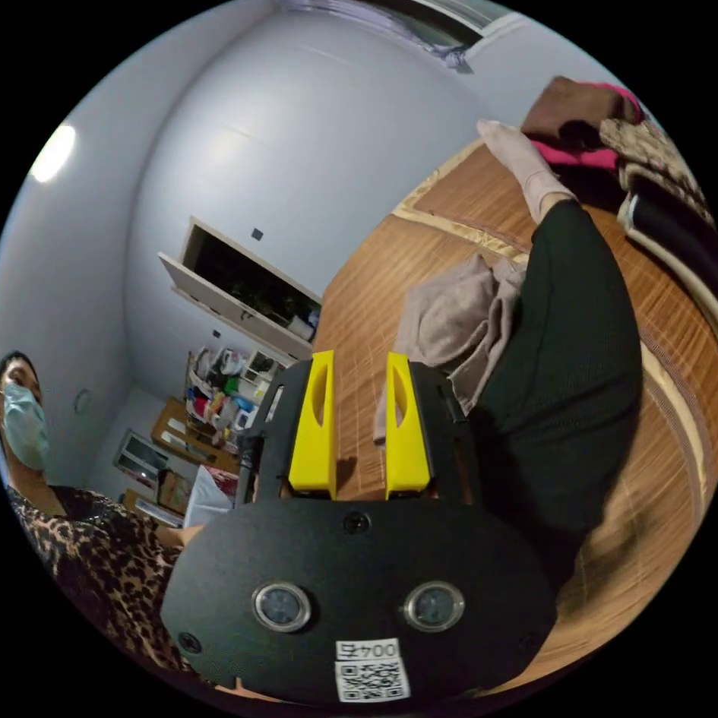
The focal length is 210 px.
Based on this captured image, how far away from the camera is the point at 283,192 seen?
61.75 inches

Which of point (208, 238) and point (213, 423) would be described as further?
point (213, 423)

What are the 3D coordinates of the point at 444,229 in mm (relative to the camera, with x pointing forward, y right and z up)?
(534, 249, 381)

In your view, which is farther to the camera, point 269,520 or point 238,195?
point 238,195

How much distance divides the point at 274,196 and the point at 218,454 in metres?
4.623

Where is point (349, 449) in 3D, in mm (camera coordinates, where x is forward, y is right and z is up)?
(411, -20, -183)

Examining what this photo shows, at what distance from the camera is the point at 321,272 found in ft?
7.033

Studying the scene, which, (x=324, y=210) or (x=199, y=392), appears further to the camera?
(x=199, y=392)

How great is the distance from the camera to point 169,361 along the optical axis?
304.3 centimetres

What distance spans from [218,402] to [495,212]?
323.4 centimetres

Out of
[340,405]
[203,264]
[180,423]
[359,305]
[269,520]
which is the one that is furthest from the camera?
[180,423]

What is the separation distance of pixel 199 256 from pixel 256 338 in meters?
1.378

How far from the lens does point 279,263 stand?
2065mm

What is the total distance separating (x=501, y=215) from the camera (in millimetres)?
358

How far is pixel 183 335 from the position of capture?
267.8 centimetres

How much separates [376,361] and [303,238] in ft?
6.362

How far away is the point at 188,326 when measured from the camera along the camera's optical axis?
256.0 centimetres

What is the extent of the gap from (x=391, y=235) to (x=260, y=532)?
1082mm

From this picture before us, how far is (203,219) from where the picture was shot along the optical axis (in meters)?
1.661

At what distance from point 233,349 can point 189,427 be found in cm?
237.1

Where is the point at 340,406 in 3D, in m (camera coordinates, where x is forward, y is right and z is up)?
(0.516, -0.047, -0.117)

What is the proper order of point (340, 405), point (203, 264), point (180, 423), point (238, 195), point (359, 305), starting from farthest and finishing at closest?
point (180, 423), point (203, 264), point (238, 195), point (359, 305), point (340, 405)

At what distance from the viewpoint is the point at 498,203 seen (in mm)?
384
